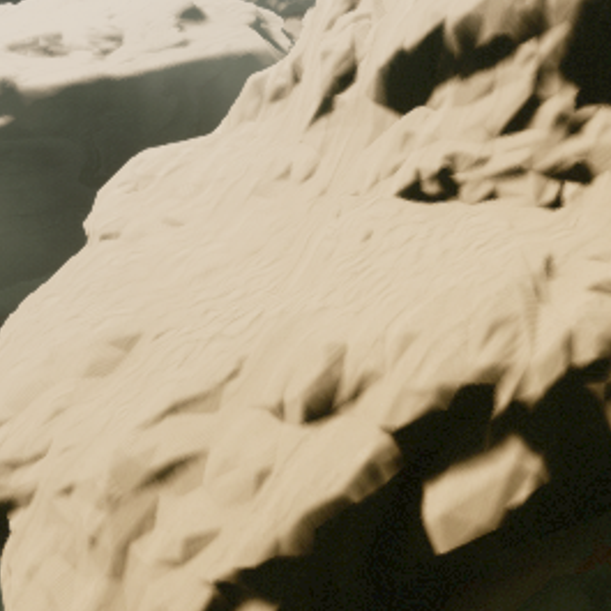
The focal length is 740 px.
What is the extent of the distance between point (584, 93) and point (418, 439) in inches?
286

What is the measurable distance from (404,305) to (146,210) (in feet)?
36.7

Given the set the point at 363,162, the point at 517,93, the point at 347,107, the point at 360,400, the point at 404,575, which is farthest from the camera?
the point at 347,107

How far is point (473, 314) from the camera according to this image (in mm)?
11544

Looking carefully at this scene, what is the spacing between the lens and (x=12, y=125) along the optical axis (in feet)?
151

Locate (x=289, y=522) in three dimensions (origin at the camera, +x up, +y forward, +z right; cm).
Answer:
(-345, 1162, -21)

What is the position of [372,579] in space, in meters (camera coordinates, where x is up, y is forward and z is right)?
(-4.43, 11.46, 1.08)

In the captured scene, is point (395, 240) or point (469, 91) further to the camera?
point (469, 91)

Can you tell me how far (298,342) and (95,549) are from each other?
199 inches

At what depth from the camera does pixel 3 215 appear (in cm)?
4758

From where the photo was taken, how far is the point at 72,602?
43.5 ft

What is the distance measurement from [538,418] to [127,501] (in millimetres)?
7405

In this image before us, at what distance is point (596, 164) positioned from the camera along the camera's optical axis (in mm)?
13096

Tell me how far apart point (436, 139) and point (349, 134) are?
11.2ft

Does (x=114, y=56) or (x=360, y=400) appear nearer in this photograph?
(x=360, y=400)

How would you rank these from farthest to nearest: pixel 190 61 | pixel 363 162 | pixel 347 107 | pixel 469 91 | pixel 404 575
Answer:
pixel 190 61 → pixel 347 107 → pixel 363 162 → pixel 469 91 → pixel 404 575

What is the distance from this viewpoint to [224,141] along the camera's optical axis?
74.4 ft

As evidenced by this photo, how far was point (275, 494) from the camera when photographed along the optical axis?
1205cm

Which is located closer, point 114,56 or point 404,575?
point 404,575

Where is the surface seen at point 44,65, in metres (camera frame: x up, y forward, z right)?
(13.01, 48.96, -13.84)

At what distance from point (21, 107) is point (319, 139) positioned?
103 ft

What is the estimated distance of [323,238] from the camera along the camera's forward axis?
15.7 m

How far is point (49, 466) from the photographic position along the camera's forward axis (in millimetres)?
15195
